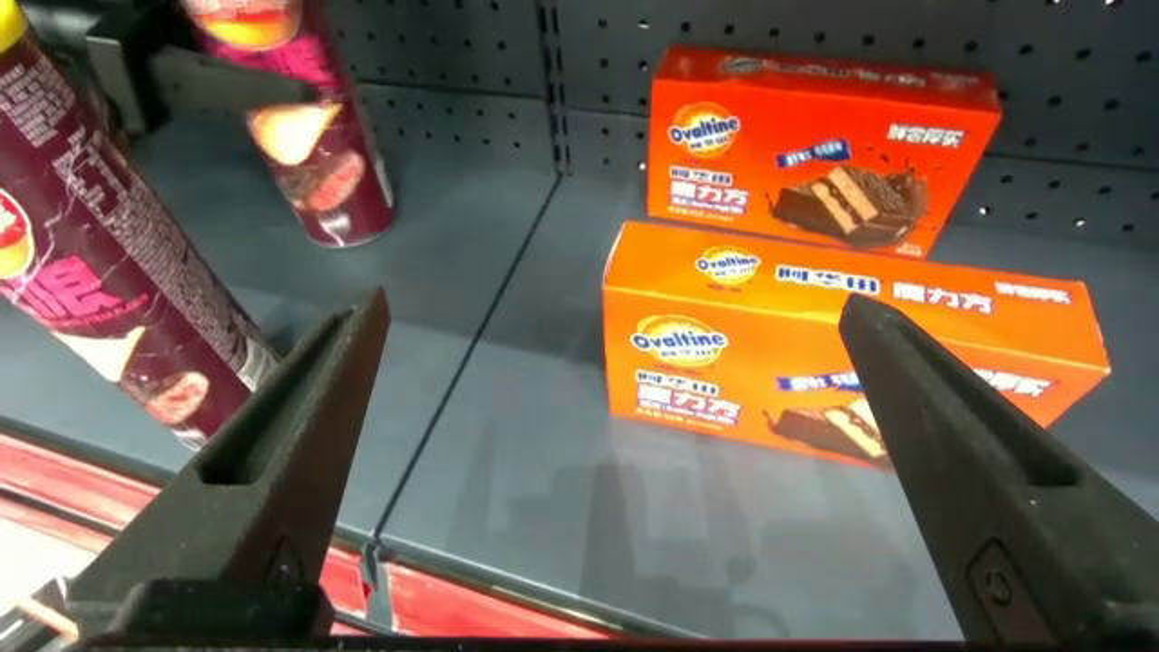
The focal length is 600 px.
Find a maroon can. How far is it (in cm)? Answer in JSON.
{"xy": [263, 35], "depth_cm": 28.7}
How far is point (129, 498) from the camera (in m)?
0.322
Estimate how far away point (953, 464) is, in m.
0.085
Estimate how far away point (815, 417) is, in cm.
25.1
